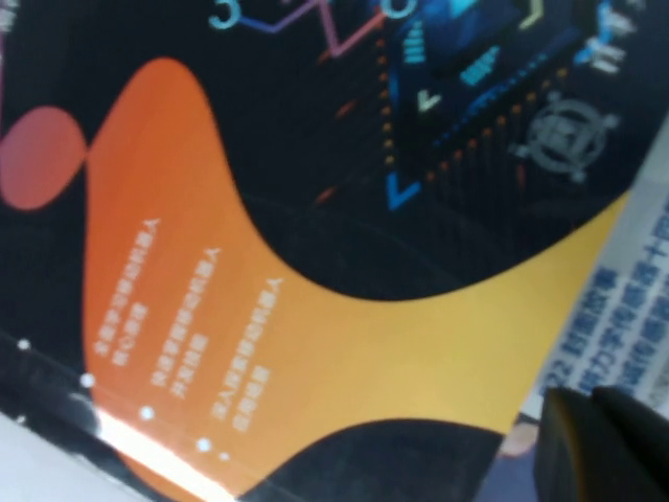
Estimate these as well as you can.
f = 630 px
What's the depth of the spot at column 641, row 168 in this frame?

5.1in

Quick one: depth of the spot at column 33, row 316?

6.3in

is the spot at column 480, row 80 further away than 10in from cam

no

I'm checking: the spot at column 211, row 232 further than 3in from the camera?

yes

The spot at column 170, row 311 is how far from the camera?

6.0in

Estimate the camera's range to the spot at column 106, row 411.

6.2in

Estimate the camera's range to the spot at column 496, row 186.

5.2in

